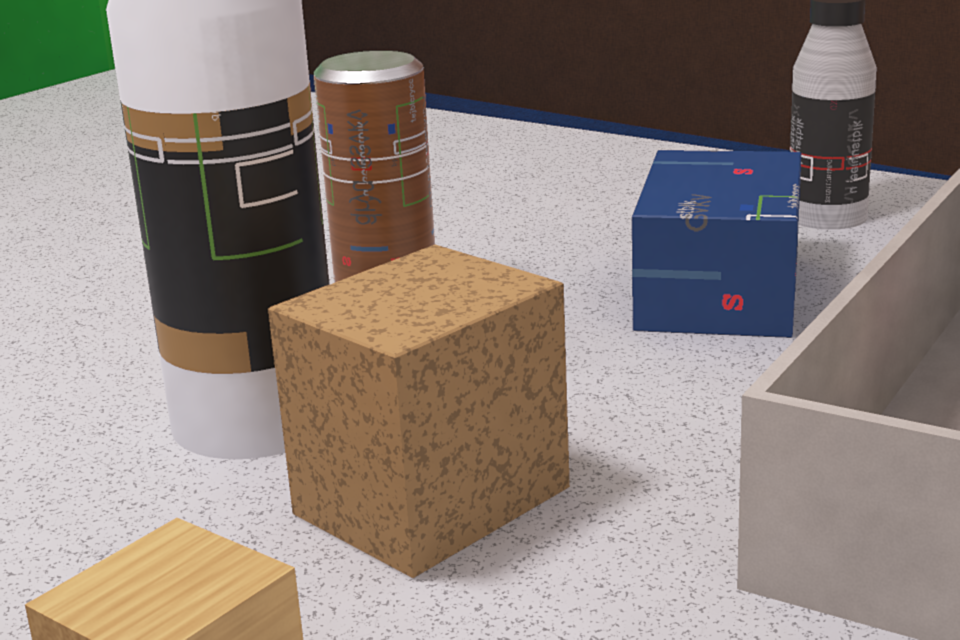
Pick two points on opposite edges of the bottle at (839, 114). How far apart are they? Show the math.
True size ~ 4.5 cm
Edge pixels: (792, 112), (873, 116)
Size in pixels = sqrt((873 - 792)**2 + (116 - 112)**2) = 81 px
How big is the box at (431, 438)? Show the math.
True size ~ 12.1 cm
Edge pixels: (410, 254), (446, 558)
Size in pixels = sqrt((446 - 410)**2 + (558 - 254)**2) = 306 px
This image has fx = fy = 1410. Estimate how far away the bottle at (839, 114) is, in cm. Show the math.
Depth = focal length * true size / size in pixels = 1410 * 4.5 / 81 = 78.3 cm
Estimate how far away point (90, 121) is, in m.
1.143
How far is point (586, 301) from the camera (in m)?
0.737
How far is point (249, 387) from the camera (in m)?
0.582
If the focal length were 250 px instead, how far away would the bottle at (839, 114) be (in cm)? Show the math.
Depth = focal length * true size / size in pixels = 250 * 4.5 / 81 = 13.9 cm
